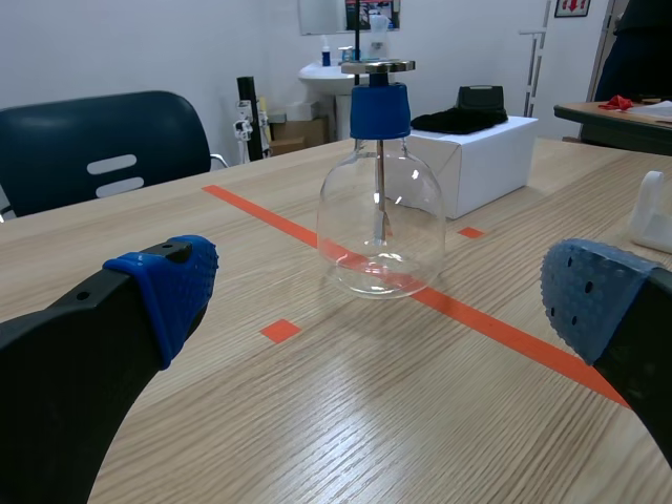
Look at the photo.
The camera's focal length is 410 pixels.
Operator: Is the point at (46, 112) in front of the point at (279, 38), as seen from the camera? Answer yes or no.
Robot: Yes.
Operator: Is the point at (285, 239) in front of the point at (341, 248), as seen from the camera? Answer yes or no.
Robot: No.
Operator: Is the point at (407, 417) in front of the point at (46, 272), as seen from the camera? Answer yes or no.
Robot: Yes.
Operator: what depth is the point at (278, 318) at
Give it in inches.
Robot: 11.2 inches.
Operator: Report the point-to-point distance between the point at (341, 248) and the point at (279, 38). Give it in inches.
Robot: 99.0 inches.
